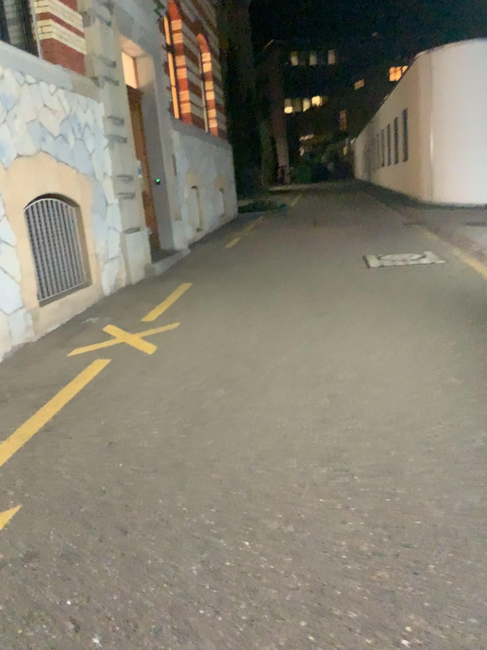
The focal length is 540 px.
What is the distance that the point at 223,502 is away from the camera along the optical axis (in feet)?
8.26

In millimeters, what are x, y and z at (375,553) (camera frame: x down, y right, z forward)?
(921, 521, 2123)

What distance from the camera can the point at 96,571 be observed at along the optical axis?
214cm

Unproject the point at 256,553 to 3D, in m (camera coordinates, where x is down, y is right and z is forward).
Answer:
(0.94, 0.06, 2.17)

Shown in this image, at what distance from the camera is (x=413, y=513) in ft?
7.70

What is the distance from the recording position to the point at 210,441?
10.2ft

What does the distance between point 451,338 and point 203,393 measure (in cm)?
216

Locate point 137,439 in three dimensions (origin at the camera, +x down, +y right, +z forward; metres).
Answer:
(0.71, -0.62, 3.20)

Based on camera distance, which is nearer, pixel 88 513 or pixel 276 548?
pixel 276 548

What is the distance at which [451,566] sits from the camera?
2037 millimetres

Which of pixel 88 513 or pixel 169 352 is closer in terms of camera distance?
pixel 88 513

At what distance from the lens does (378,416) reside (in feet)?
10.7

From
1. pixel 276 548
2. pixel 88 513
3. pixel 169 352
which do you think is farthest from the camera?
pixel 169 352

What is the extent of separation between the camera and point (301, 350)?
447 centimetres

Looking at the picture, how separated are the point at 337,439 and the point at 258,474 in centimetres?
55

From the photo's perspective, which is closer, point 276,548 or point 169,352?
point 276,548

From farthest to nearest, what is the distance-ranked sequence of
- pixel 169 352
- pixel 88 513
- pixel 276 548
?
pixel 169 352, pixel 88 513, pixel 276 548

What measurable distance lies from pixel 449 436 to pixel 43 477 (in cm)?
219

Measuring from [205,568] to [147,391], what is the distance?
1.90 m

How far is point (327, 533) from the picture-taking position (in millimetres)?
2258

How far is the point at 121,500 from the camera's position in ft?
8.54

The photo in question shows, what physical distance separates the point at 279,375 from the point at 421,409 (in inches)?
42.3

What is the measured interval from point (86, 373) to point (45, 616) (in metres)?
2.50
